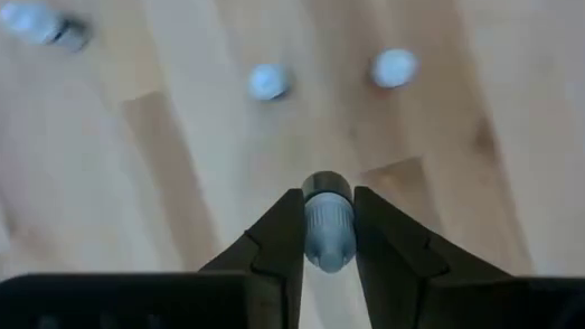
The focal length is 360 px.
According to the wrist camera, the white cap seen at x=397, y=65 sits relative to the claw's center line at 32 millimetres up.
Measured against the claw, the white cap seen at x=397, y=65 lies right.
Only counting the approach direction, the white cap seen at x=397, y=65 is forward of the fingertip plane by 75 millimetres.
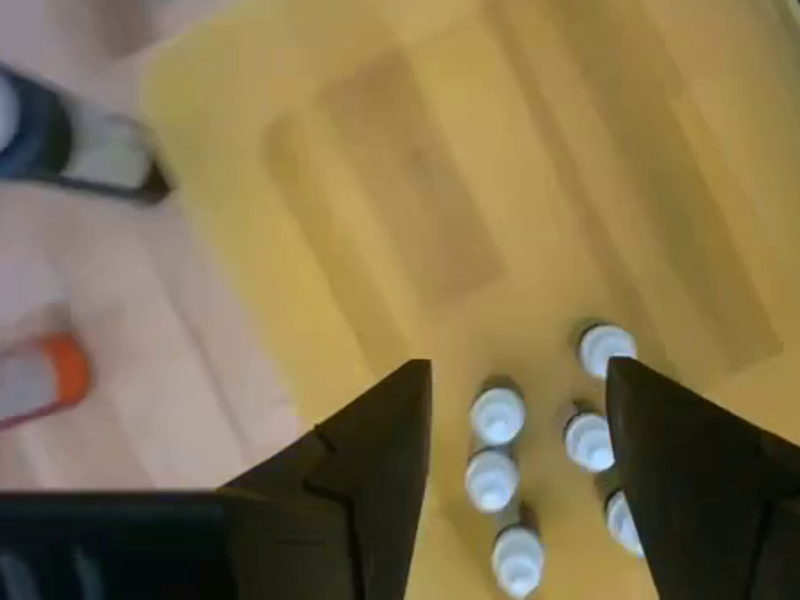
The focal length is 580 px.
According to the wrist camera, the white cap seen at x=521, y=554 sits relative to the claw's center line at 98 millimetres down.
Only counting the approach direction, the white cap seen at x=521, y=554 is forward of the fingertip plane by 56 millimetres.
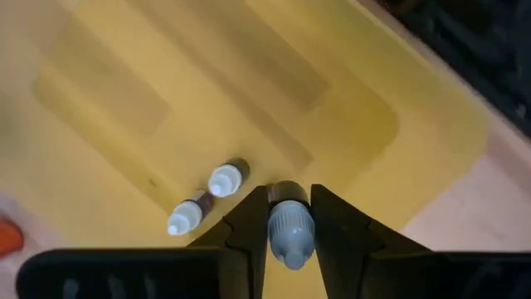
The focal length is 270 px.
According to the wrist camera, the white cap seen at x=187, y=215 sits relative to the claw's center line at 37 millimetres down.
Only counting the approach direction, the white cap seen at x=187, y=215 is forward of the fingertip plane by 44 millimetres.
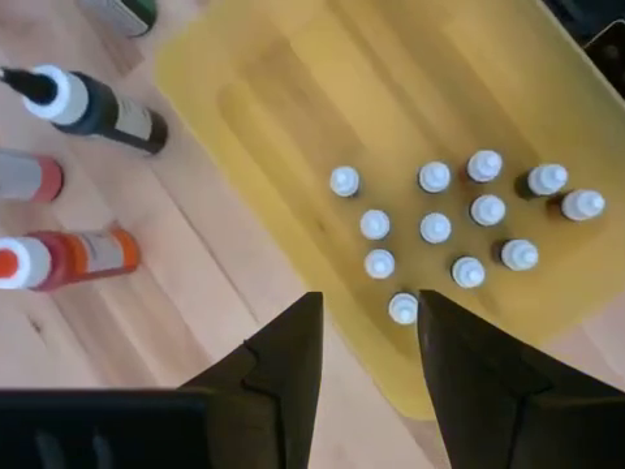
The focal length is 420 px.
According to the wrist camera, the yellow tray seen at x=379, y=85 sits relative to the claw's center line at 55 millimetres up.
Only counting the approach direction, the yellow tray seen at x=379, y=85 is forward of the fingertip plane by 206 millimetres.
